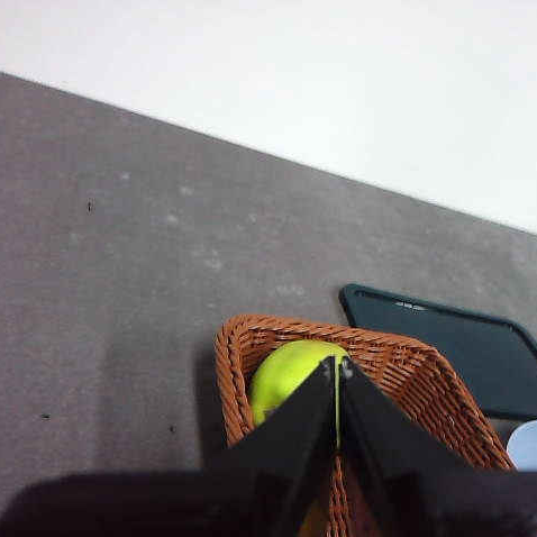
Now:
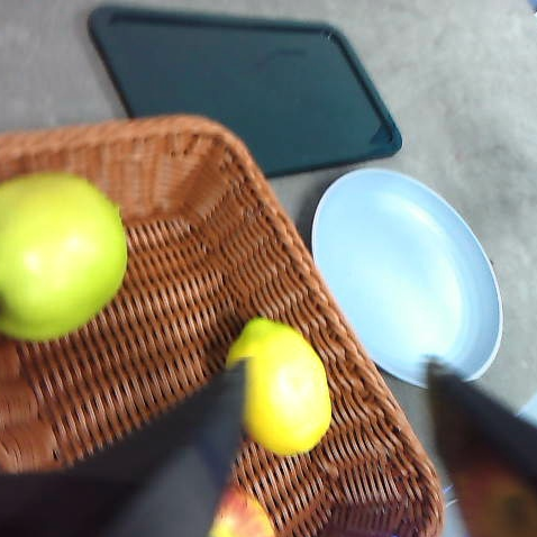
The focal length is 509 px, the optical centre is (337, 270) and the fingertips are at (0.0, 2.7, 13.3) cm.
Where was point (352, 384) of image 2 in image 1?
out of view
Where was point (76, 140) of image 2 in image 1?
[337, 334]
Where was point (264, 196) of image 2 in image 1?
[467, 400]
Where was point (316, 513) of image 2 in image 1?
out of view
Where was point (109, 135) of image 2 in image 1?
[356, 336]
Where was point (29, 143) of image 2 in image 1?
[311, 327]
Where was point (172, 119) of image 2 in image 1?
[398, 337]
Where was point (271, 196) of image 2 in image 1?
[472, 402]
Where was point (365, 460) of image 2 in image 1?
out of view
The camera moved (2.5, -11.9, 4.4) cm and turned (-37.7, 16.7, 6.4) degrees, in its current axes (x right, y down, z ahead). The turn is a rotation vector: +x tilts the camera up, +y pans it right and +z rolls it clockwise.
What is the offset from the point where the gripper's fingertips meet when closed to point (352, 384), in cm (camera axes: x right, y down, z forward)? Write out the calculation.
Match in image 1: out of view, so can't triangulate
Depth: about 31.4 cm
Right of the camera = (x - centre x) * depth / focal length = (352 - 337) * 31.4 / 509 = 0.9 cm
Down from the camera = (y - centre y) * depth / focal length = (384 - 270) * 31.4 / 509 = 7.0 cm
From the fingertips = (right, down, depth) - fingertips = (0.9, 7.0, 31.4) - (0.0, 2.7, 13.3) = (0.9, 4.3, 18.1) cm
Between the fingers? no
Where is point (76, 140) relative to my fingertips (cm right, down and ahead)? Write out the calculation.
Match in image 1: (337, 334)
Lens distortion: small
Corrected for the turn = (337, 334) rotated by (37.7, -16.7, -6.4) degrees = (153, -29)
Shift in y = -29 - 140 = -169 px
Pixels from centre = -29 - 270 = -299 px
Depth = (focal length * move down - pixels from centre * move ahead) / shift = (509 * (-11.9) - (-299) * 4.4) / (-169) = (-6057.1 - (-1315.6)) / (-169) = -4741.5 / (-169) = 28.1 cm
Right of the camera: about -14.3 cm
Down from the camera: about -7.1 cm
From the fingertips = (right, down, depth) - fingertips = (-14.3, -7.1, 28.1) - (0.0, 2.7, 13.3) = (-14.3, -9.8, 14.8) cm
Between the fingers? no
